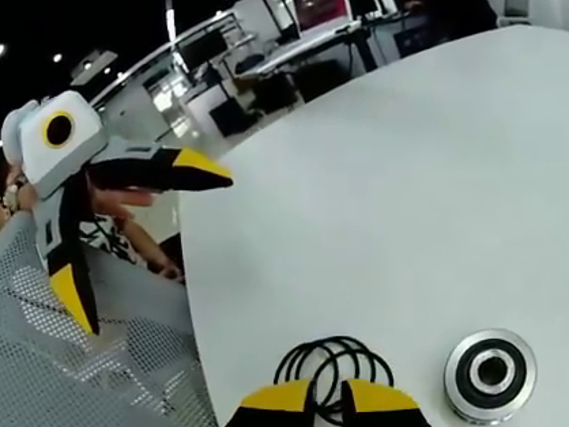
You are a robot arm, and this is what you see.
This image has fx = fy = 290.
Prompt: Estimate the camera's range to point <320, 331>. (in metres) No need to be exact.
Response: 0.16 m

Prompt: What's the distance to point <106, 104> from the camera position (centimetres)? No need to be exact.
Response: 450 cm

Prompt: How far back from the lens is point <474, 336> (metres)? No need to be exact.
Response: 0.10 m

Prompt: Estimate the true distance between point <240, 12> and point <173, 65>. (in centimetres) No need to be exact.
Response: 160 cm

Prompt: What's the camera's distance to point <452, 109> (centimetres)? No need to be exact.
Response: 28 cm

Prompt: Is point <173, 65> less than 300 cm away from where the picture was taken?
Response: no

